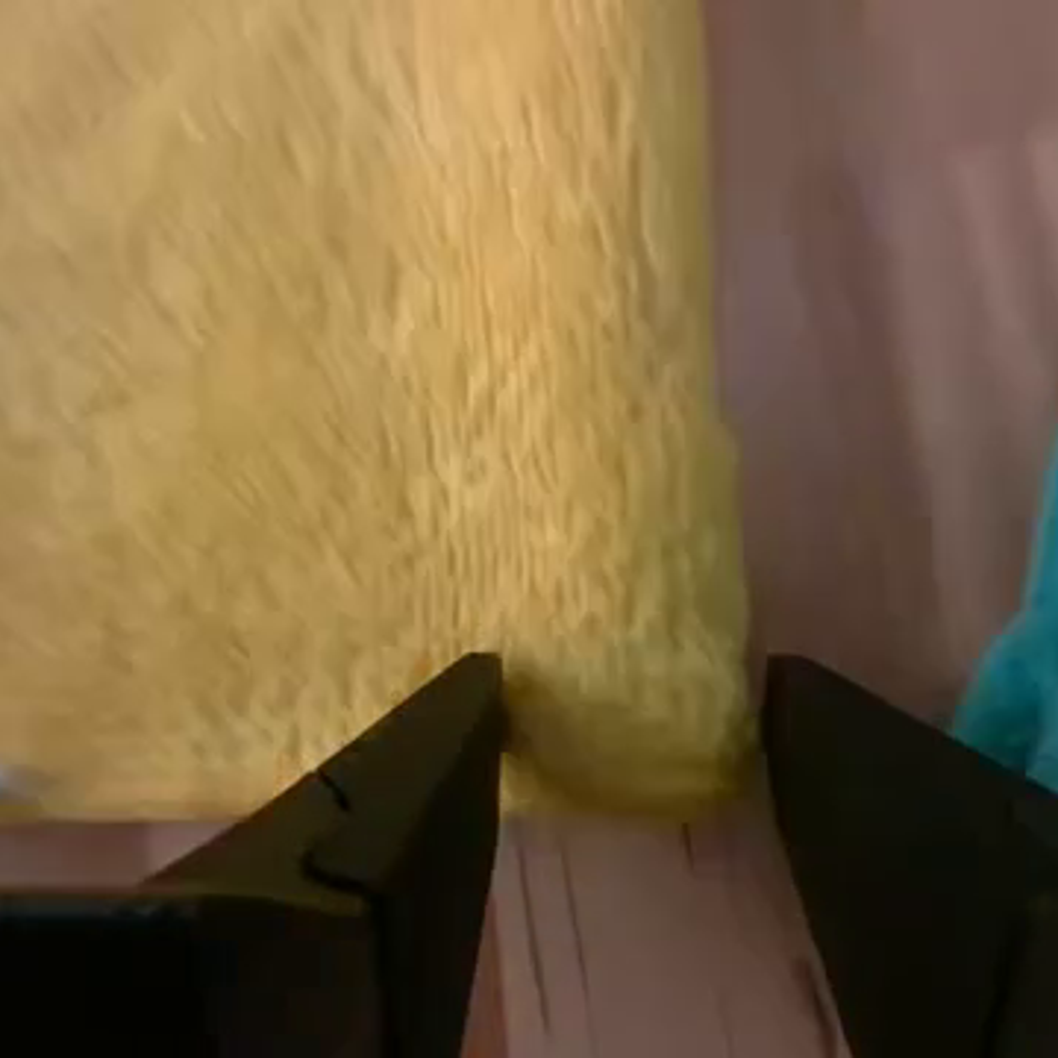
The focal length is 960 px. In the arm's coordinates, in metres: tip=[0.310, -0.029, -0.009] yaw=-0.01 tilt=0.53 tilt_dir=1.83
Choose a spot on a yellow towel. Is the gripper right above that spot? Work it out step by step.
Yellow towel: pixel (186, 415)
Spot straight below the gripper: (650, 703)
Gap right in the image ≈ -0.061 m
Gap up in the image ≈ 0.038 m
Image right, in the arm's axes = (cos(yaw), sin(yaw)) = (cos(-0.01), sin(-0.01)) = (1.000, -0.010)
Image up, in the arm's axes = (-sin(yaw), cos(yaw)) = (0.010, 1.000)
Move = gap right × image right + gap up × image up = -0.061 × (1.000, -0.010) + 0.038 × (0.010, 1.000) = (-0.061, 0.039) m
New position = tip + move = (0.310, -0.029) + (-0.061, 0.039) = (0.249, 0.010) m
Length of the move = √((-0.061)² + 0.039²) = 0.072 m
Lined up (within 0.02 m)? 0.072 ≥ 0.02, so no
